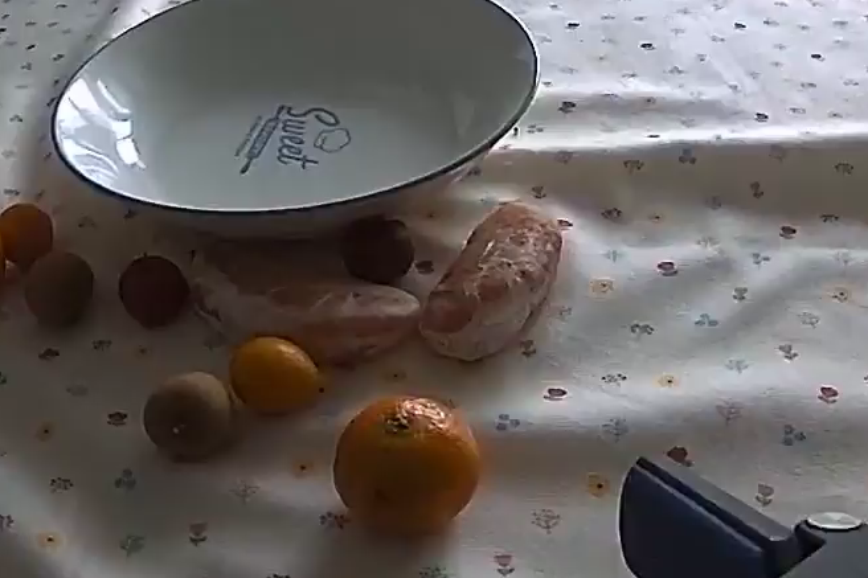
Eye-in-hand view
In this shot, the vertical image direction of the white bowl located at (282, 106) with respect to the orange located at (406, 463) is up.
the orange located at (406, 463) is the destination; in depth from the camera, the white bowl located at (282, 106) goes closer
